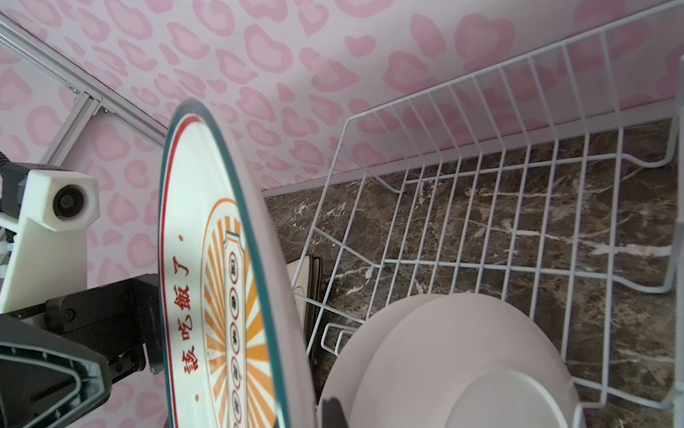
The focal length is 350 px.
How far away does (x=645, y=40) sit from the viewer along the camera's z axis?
0.338 meters

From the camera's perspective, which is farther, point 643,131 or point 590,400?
point 643,131

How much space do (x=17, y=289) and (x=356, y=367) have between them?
0.209m

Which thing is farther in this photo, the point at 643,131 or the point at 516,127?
the point at 516,127

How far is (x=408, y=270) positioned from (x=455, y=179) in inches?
5.04

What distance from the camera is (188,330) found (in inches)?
7.65

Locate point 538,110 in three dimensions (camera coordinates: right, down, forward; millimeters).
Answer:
(221, -109, 424)

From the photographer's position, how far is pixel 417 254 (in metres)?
0.456

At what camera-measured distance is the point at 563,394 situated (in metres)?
0.251

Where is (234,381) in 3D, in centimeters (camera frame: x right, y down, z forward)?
(-4.8, 6.8, 14.5)

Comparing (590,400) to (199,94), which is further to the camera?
(199,94)

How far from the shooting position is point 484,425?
0.217 meters

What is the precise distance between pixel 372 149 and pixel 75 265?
1.504 ft

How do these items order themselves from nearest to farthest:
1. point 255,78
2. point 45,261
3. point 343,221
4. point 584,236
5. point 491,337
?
point 45,261, point 491,337, point 584,236, point 255,78, point 343,221

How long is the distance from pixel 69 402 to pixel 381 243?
0.409 m

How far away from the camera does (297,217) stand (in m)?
0.682

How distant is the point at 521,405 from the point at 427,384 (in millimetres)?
71

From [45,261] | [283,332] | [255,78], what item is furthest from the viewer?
[255,78]

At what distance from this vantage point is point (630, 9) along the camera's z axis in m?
0.321

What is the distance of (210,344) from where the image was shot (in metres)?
0.175

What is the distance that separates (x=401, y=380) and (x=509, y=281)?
0.708 feet

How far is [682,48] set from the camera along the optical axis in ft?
1.100

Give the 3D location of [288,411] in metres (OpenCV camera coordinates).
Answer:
(-0.010, 0.034, 0.061)
